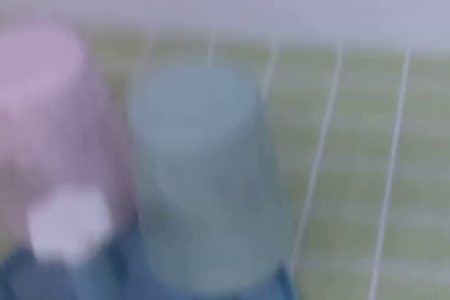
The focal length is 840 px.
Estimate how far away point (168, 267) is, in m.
0.40
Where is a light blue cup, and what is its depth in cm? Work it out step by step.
Position in the image: (214, 214)
Endpoints: (177, 66), (233, 295)
Size in pixels = √((233 - 177)² + (295 - 66)²) = 236 px
Actual size ≈ 11.1 cm
Distance = focal length × actual size / size in pixels = 840 × 11.1 / 236 = 39.5 cm
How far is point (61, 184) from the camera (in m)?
0.40
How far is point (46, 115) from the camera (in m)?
0.38
